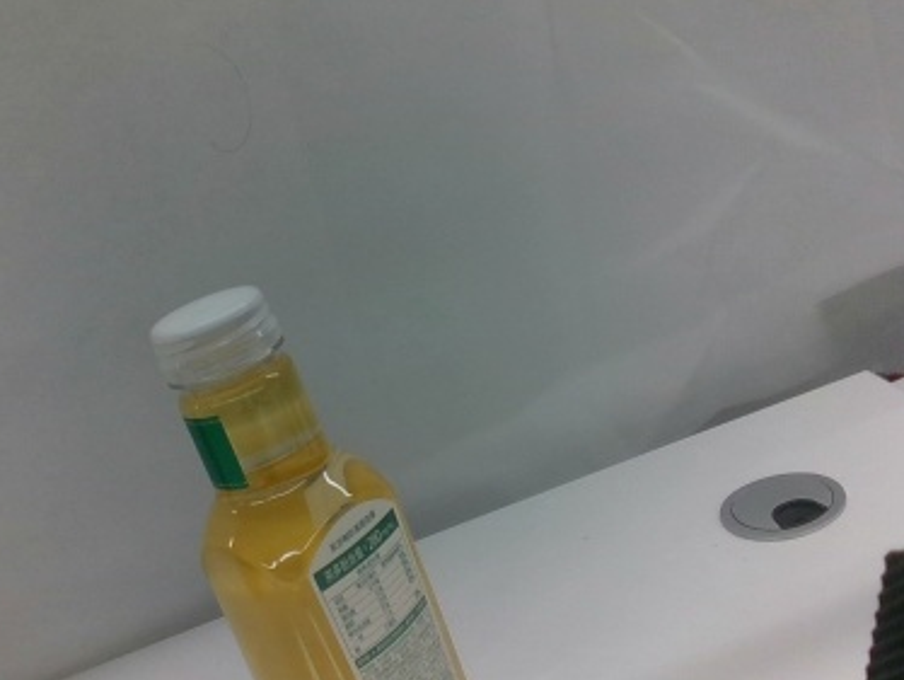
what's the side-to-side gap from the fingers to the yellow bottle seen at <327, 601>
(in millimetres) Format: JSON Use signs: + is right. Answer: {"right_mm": -24}
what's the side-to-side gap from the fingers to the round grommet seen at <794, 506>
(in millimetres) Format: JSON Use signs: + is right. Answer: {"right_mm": 181}
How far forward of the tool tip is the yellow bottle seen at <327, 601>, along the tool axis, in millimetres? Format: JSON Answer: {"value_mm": 198}
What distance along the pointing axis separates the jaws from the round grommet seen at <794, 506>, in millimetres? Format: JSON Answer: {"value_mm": 351}
